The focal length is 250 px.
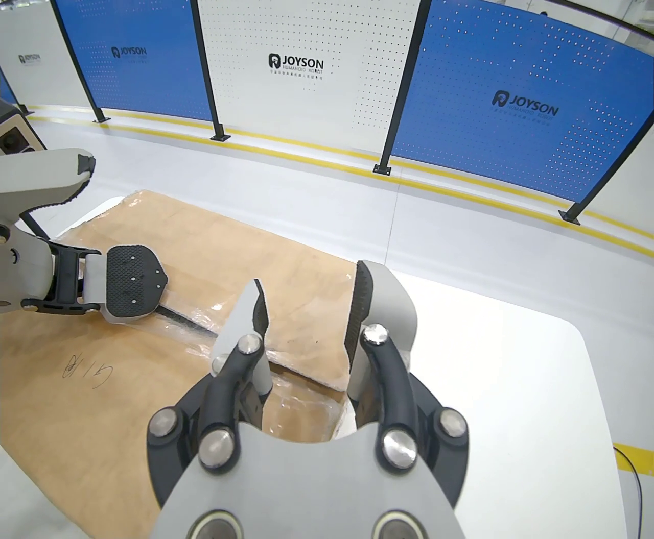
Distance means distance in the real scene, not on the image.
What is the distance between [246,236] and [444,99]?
76.69 inches

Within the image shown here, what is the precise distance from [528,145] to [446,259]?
1.104 meters

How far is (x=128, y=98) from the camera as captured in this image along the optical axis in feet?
6.844

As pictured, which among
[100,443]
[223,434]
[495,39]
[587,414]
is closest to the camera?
[223,434]

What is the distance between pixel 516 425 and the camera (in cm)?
31.0

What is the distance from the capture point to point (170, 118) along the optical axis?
2.174 meters

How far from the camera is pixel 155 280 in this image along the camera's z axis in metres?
0.199

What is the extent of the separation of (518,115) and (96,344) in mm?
2228

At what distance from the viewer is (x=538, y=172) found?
65.53 inches

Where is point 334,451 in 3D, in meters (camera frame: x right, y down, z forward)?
(0.003, 0.044, 0.063)

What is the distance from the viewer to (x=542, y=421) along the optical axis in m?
0.313

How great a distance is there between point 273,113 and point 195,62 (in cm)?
68.0

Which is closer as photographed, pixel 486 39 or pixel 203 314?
pixel 203 314

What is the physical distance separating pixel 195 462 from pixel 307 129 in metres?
2.276

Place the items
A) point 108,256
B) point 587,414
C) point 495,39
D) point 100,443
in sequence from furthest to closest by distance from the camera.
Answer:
point 495,39 > point 587,414 > point 108,256 > point 100,443

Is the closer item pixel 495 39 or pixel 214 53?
pixel 495 39

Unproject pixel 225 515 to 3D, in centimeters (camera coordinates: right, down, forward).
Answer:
(-2.1, 5.0, 5.2)

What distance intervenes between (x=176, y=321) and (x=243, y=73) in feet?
7.405

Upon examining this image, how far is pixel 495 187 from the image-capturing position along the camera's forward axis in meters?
1.867

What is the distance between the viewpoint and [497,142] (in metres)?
1.616

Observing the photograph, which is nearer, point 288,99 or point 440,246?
point 440,246

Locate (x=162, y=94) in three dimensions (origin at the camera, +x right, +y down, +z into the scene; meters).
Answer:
(-1.384, -1.600, 1.986)

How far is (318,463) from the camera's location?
61 millimetres
